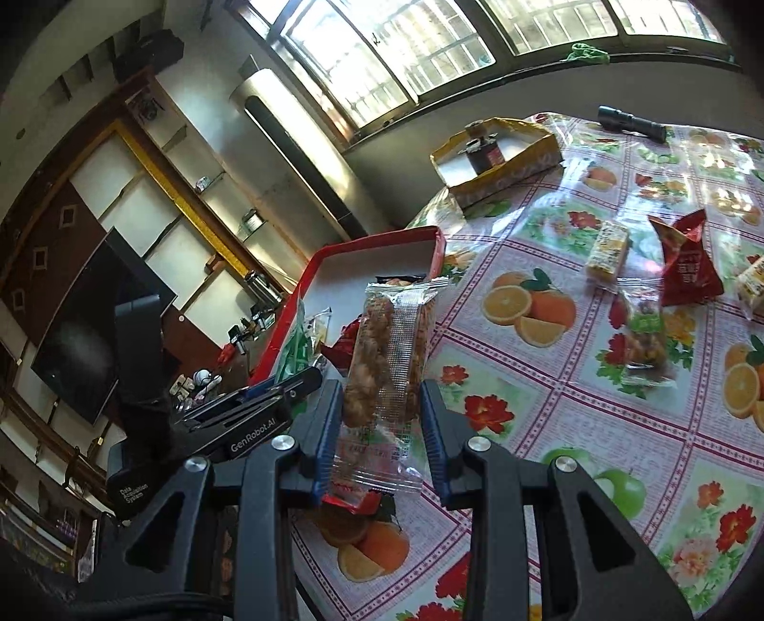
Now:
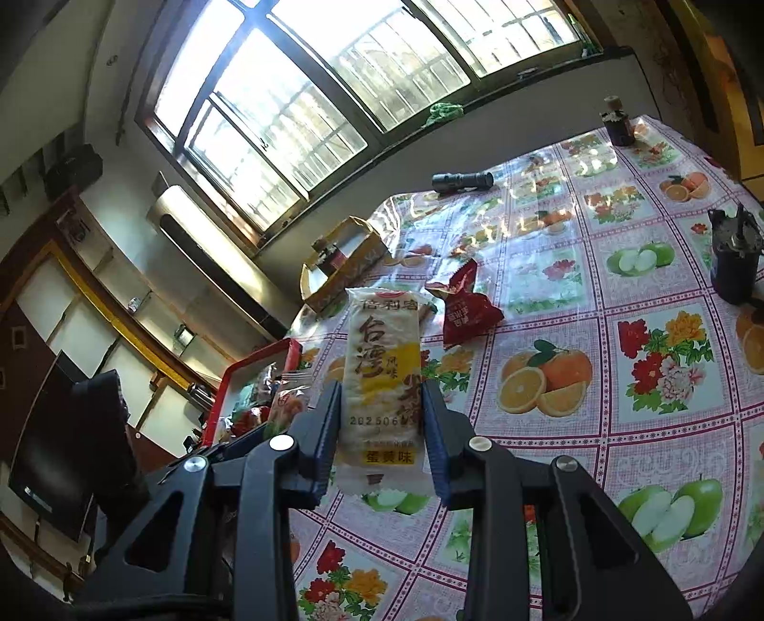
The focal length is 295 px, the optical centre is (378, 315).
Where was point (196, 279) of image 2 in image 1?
[276, 166]
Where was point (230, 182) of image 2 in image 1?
[329, 74]
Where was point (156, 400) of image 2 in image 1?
[209, 283]
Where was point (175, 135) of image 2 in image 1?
[271, 22]
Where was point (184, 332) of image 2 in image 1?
[253, 217]
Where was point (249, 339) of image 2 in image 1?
[321, 235]
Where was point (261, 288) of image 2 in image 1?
[347, 184]
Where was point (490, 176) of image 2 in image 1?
[664, 130]
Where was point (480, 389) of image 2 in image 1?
[705, 373]
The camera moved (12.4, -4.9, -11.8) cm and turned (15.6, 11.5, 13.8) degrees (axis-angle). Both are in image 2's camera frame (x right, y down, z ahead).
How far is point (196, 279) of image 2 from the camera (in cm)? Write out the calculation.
In image 1: (276, 166)
Lens distortion: too large to triangulate
Depth ≈ 200.1 cm
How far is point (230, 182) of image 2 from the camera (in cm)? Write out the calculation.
In image 1: (329, 74)
Lens distortion: too large to triangulate
Depth ≈ 191.8 cm
